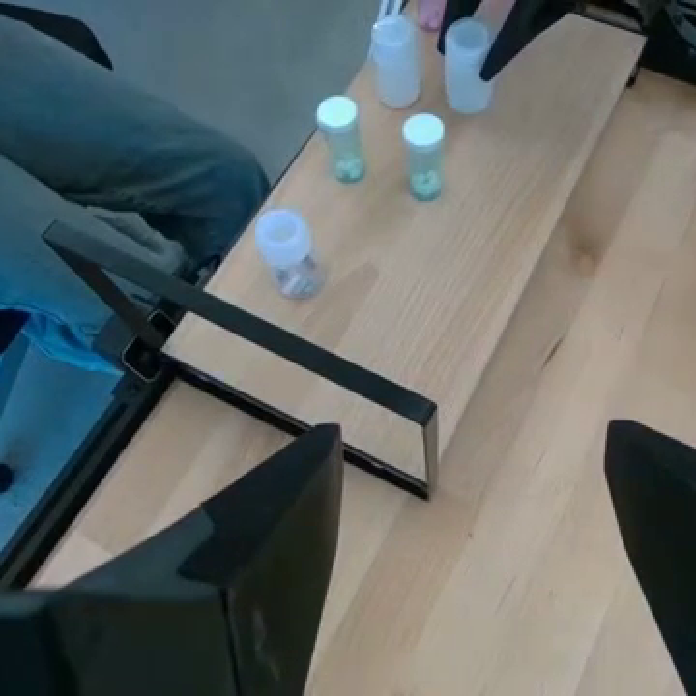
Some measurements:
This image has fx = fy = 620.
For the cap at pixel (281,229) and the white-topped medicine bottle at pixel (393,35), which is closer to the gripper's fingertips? the cap
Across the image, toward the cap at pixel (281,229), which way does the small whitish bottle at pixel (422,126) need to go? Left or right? left
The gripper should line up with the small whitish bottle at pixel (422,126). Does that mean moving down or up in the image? up
